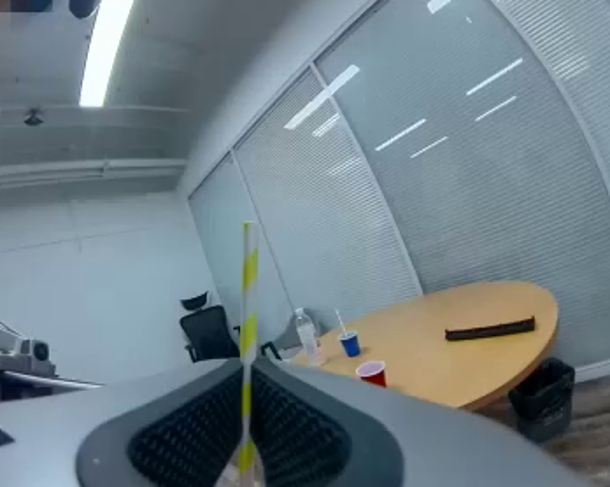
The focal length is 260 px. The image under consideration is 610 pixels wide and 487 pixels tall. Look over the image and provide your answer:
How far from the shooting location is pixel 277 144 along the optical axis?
2035mm

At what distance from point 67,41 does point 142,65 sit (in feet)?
2.803

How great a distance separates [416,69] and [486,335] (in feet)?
4.471

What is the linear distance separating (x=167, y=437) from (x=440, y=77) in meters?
1.687

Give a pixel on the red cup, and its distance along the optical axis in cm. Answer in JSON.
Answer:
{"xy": [368, 374], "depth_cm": 65.4}

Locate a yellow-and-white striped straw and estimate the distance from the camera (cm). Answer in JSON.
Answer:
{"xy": [246, 367], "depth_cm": 10.3}

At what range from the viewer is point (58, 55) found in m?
1.510

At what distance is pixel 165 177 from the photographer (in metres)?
3.164

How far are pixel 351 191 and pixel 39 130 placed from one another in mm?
3323

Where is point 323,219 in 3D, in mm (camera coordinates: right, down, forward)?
(134, -169, 1909)

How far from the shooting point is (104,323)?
221.8 cm

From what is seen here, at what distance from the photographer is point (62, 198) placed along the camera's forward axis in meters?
2.209

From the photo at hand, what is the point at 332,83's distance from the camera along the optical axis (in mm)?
1629

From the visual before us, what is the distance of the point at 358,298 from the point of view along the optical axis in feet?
6.056

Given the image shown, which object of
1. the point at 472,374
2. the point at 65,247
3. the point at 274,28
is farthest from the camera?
the point at 65,247

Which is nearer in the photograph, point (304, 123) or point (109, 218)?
point (304, 123)

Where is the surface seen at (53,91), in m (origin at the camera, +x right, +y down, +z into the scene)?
(-2.640, -1.646, 1.793)

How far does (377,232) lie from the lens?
5.475 ft

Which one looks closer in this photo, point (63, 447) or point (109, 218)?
point (63, 447)
